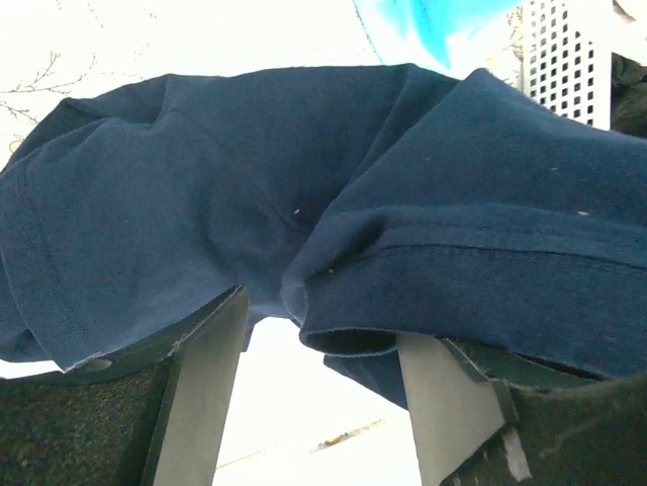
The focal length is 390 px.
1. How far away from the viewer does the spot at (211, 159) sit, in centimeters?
19.0 centimeters, roughly.
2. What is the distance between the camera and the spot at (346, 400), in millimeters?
The camera is 343 millimeters from the spot at (346, 400).
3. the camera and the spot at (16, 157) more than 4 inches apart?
Yes.
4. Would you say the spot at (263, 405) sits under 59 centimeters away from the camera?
Yes.
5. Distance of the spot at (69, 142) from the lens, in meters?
Depth: 0.205 meters.
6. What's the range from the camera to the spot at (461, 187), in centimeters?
Approximately 12.1 centimeters.
